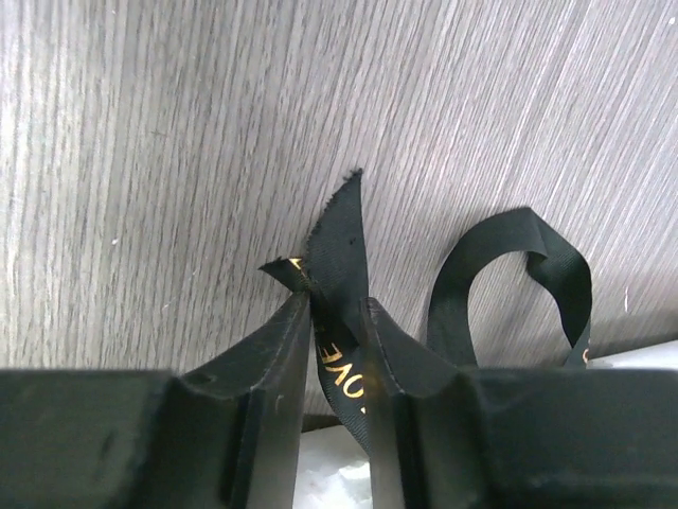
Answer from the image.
| the spot at column 509, row 328 vs the spot at column 120, row 145 nearer camera | spot at column 120, row 145 |
| the spot at column 255, row 31 vs the spot at column 596, row 216 nearer camera | spot at column 255, row 31 |
| the spot at column 285, row 257 vs the spot at column 100, row 49 nearer camera | spot at column 100, row 49 |
| the spot at column 46, row 249 distance from lens (cm) | 11.2 |
